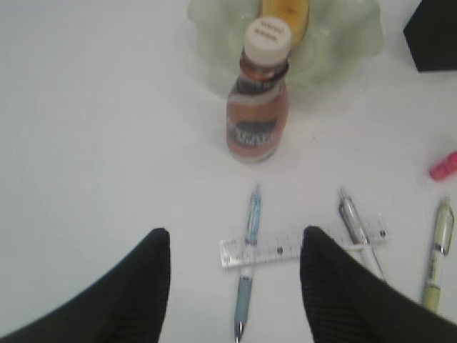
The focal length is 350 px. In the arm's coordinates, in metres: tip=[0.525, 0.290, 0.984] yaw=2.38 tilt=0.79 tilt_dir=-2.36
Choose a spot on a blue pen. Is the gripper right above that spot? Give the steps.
Blue pen: pixel (246, 275)
Where the gripper would land: (225, 294)
Gap right in the picture ≈ 0.019 m
Gap up in the picture ≈ 0.016 m
Picture right, in the arm's axes = (cos(yaw), sin(yaw)) = (cos(2.38), sin(2.38)) = (-0.724, 0.690)
Picture up, in the arm's axes = (-sin(yaw), cos(yaw)) = (-0.690, -0.724)
Move = gap right * picture right + gap up * picture up = 0.019 * (-0.724, 0.690) + 0.016 * (-0.690, -0.724) = (-0.025, 0.002) m
New position = tip + move = (0.525, 0.290) + (-0.025, 0.002) = (0.500, 0.292) m
Length of the move = sqrt((-0.025)^2 + 0.002^2) = 0.025 m
Lined up (within 0.02 m)? 0.025 >= 0.02, so no
